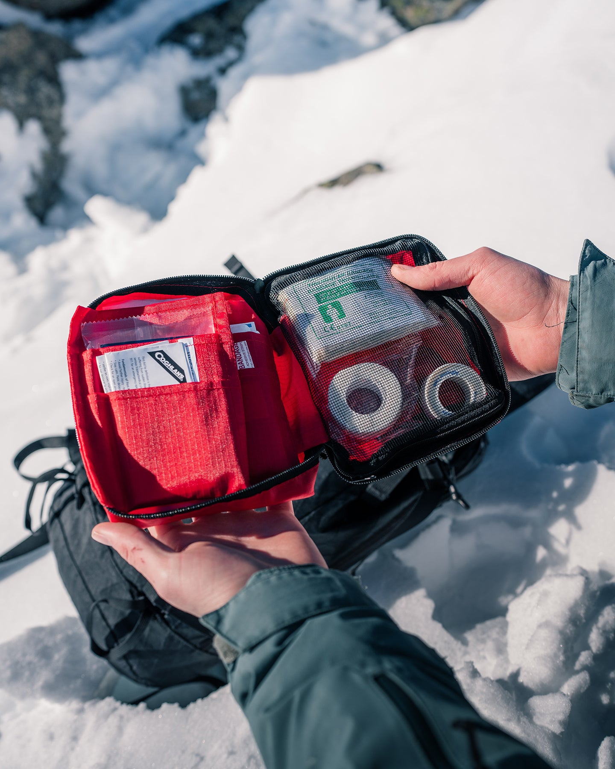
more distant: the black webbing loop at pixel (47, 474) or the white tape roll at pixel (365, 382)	the black webbing loop
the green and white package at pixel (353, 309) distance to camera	394 mm
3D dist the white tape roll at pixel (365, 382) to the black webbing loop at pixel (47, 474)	284 mm
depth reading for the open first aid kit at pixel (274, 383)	386 mm
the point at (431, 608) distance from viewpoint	475 mm
